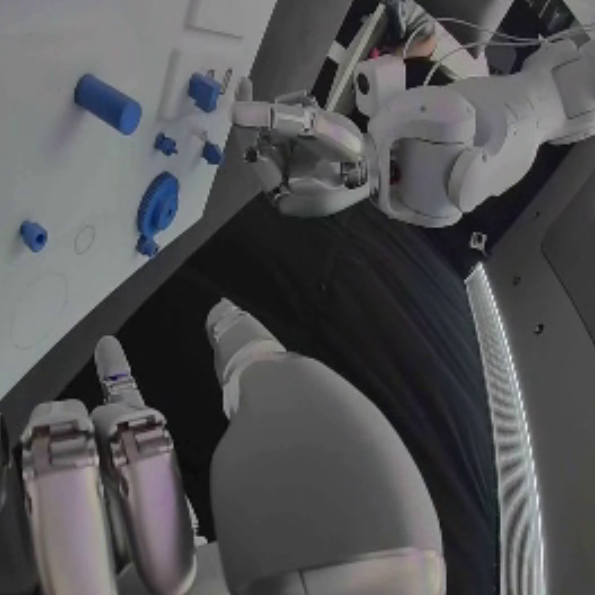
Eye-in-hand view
Which of these is closer to the viewer: pixel (388, 269) or pixel (43, 172)?
Pixel (43, 172).
What's the z-distance of pixel (321, 260) from the camera (centimetres)?
135.9 cm.
how far away is pixel (98, 253) from pixel (321, 260)
[centimetres]
116.1 cm.
distance from camera to pixel (294, 39) (centimetres)?
43.3 cm.
